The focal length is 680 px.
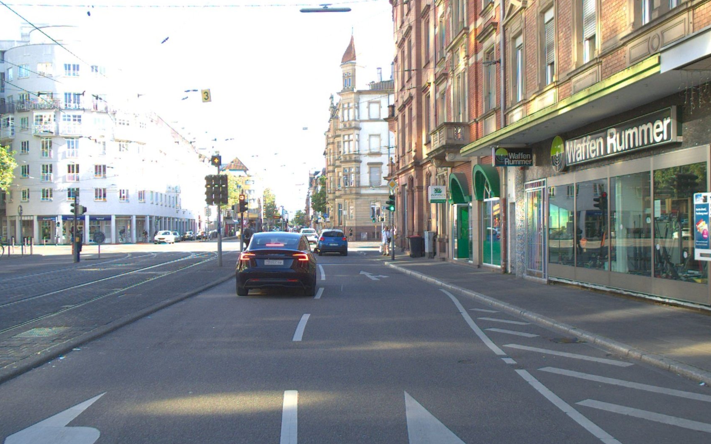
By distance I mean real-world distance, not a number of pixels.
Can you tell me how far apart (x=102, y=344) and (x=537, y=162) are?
1319 centimetres

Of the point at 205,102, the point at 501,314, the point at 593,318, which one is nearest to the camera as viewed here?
the point at 593,318

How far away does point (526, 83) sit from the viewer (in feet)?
66.6

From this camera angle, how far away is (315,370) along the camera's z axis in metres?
7.47

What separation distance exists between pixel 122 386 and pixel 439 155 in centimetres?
2277

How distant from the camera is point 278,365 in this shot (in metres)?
7.69

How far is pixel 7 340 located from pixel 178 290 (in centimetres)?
723

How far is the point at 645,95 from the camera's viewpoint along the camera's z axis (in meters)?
12.1

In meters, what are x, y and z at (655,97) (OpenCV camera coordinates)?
(5.50, -2.17, 12.44)

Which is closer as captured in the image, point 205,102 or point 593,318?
point 593,318

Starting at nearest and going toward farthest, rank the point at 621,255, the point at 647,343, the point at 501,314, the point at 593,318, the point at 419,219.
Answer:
1. the point at 647,343
2. the point at 593,318
3. the point at 501,314
4. the point at 621,255
5. the point at 419,219

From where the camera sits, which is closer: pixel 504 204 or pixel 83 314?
pixel 83 314

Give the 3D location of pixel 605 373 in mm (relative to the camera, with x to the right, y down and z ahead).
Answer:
(2745, 1584, 7440)

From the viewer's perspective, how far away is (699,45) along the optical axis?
30.2ft

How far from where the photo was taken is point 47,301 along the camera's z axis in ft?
46.4

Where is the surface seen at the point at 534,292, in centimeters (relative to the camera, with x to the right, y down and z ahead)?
(415, 155, 1572)

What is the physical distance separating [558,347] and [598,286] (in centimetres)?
672

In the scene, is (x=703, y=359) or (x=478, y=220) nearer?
(x=703, y=359)

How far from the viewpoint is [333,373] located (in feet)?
24.0

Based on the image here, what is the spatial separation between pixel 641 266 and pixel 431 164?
20.2 m

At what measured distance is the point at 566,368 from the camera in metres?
7.62

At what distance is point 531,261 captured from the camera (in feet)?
64.2

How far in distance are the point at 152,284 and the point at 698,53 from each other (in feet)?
47.1
